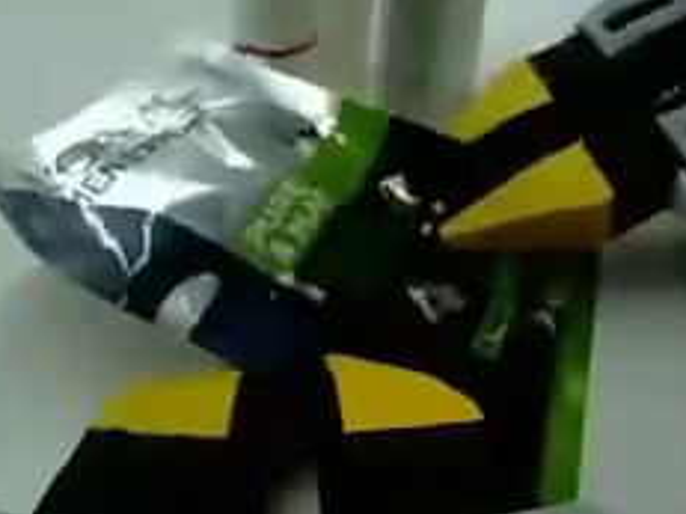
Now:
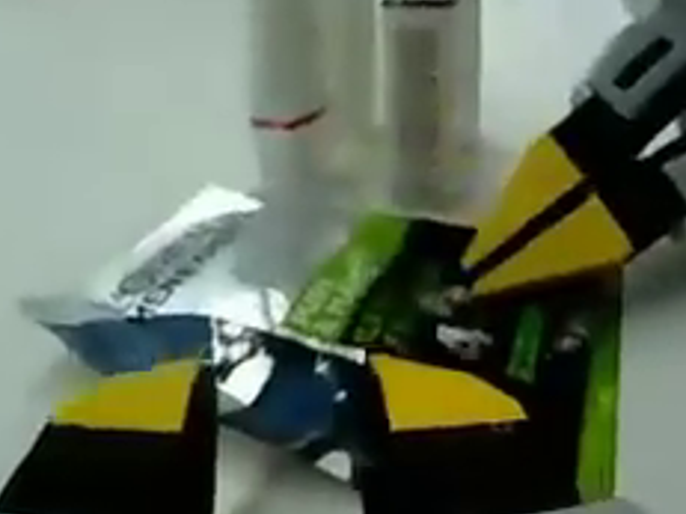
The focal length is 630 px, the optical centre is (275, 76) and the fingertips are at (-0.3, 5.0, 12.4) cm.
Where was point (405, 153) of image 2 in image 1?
[394, 93]
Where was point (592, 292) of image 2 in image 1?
[570, 261]
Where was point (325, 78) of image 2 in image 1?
[318, 11]
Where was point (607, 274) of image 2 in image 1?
[586, 240]
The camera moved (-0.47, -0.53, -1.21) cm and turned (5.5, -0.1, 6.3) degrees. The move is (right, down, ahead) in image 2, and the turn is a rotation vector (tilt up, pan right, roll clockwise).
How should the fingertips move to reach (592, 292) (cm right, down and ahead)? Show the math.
Match in image 1: (570, 261)
Lens distortion: too large to triangulate
Estimated depth: about 16.6 cm
Right of the camera: about 9.6 cm
Down from the camera: about 6.6 cm
From the fingertips = (right, down, depth) - fingertips = (9.6, 6.6, 16.6) - (-0.3, 5.0, 12.4) = (9.9, 1.6, 4.2) cm
Between the fingers? no
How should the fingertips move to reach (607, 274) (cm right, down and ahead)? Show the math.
Match in image 1: (586, 240)
Lens distortion: too large to triangulate
Estimated depth: about 17.2 cm
Right of the camera: about 10.5 cm
Down from the camera: about 6.2 cm
From the fingertips = (right, down, depth) - fingertips = (10.5, 6.2, 17.2) - (-0.3, 5.0, 12.4) = (10.8, 1.2, 4.8) cm
Between the fingers? no
